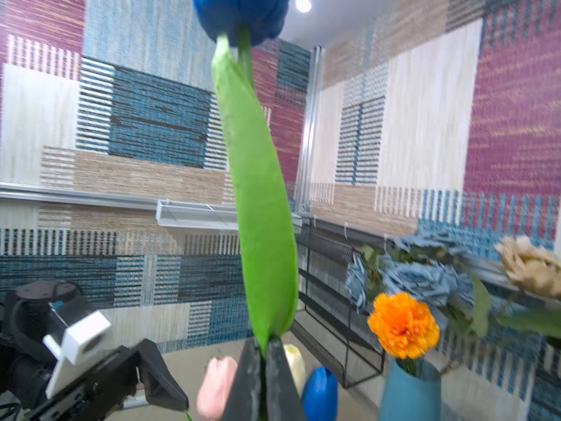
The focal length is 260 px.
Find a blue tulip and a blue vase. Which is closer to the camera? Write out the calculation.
Blue tulip: pixel (236, 1), depth ~ 9.2 cm
Blue vase: pixel (410, 406), depth ~ 40.1 cm
Depths: 9.2 < 40.1
Closer: blue tulip
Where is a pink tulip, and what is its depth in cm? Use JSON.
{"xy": [221, 369], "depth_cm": 22.6}
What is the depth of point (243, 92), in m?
0.09
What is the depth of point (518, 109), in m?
0.44
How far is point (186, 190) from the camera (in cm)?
78.9
